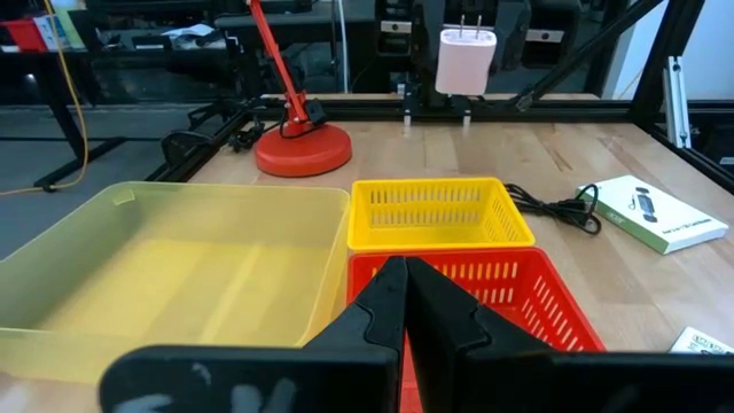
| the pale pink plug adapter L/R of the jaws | Right. |
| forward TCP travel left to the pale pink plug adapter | 21.3 cm. |
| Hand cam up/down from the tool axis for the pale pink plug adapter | Up. |
